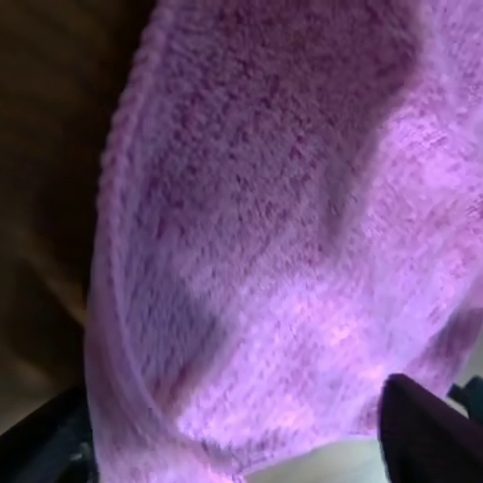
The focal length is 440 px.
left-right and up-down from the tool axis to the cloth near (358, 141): right by 31 millimetres; up by 48 millimetres
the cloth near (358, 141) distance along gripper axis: 36 millimetres
